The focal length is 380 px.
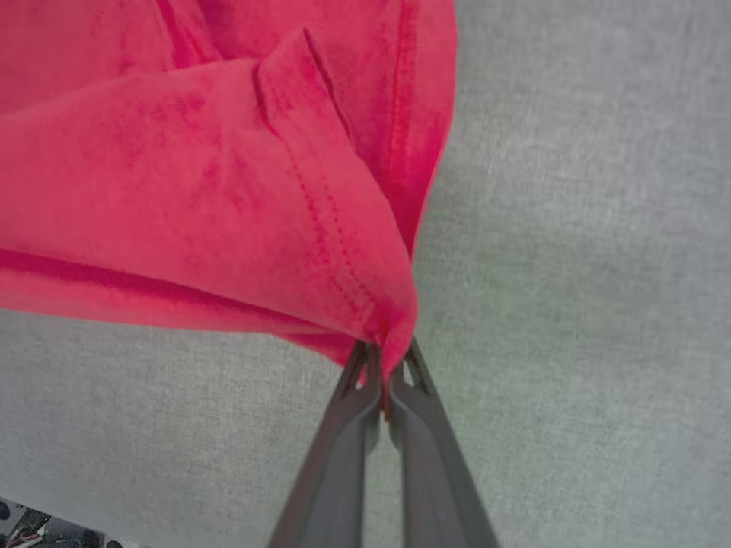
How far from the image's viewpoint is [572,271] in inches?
5.35

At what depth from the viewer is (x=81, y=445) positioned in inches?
7.00

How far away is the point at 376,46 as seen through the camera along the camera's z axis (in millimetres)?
135

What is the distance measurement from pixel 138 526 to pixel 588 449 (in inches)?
8.61

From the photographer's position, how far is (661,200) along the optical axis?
0.131 m

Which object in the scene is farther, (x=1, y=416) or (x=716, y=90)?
(x=1, y=416)

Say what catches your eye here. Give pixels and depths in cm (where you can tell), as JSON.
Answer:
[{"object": "shirt", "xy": [155, 189]}, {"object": "tabletop", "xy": [651, 266], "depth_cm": 13.3}]

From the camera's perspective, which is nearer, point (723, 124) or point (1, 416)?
point (723, 124)

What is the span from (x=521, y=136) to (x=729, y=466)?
15.3 centimetres

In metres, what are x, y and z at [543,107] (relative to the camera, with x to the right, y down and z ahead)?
(0.062, -0.058, 0.134)

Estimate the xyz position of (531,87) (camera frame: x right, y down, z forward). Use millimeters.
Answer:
(58, -65, 134)

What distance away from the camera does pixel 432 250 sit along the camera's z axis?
14.1 cm

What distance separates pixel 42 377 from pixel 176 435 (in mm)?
70

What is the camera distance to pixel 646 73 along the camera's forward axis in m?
0.131

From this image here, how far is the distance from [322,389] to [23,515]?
52.7 cm

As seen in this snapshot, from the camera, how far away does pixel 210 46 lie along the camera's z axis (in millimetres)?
138

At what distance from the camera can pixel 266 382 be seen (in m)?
0.156
